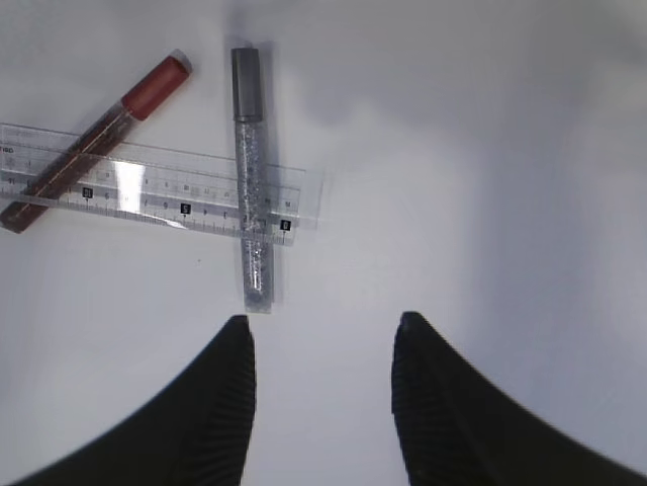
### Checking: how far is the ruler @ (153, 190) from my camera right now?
24.2cm.

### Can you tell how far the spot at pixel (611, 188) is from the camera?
22.9cm.

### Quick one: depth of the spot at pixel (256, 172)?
23.7cm.

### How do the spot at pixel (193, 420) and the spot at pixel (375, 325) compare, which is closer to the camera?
The spot at pixel (193, 420).

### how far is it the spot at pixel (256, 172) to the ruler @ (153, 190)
5.2cm.

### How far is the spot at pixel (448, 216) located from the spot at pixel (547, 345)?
8.3cm.

